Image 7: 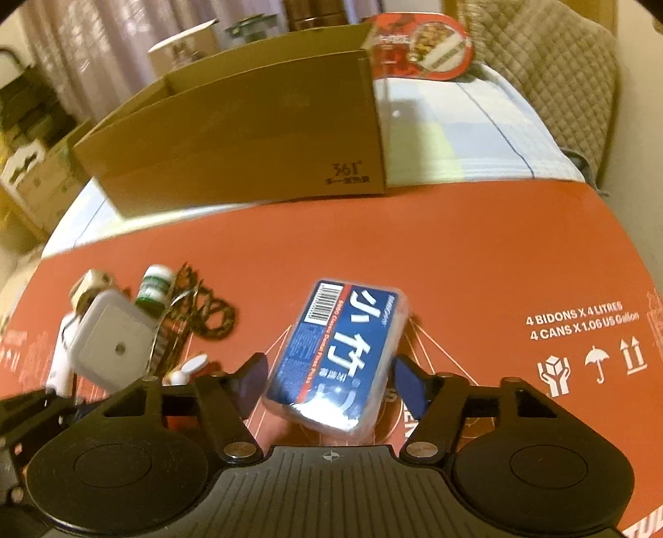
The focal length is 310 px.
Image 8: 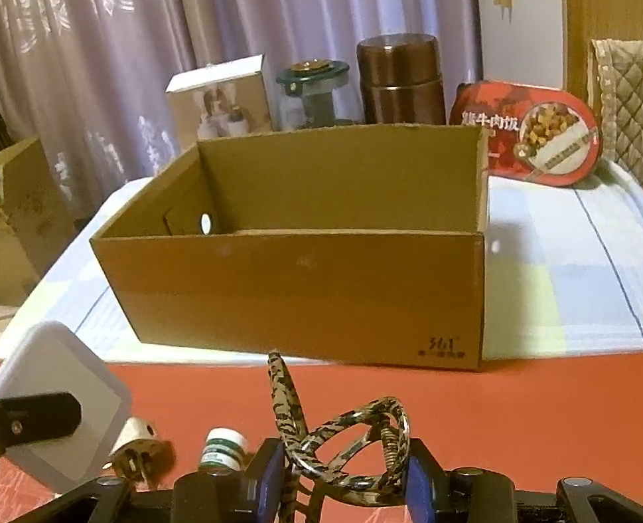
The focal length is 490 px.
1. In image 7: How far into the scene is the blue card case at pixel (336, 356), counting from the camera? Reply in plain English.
Estimated at 127 mm.
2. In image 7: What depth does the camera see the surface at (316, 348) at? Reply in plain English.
About 131 mm.
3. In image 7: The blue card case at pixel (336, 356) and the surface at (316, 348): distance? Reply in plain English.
Close to 9 mm.
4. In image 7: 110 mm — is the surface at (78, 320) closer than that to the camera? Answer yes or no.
no
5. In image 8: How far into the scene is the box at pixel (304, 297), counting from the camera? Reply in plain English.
Around 379 mm.
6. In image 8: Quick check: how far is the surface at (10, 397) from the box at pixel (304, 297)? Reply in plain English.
~242 mm
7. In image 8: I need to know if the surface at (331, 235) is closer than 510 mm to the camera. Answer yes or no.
yes
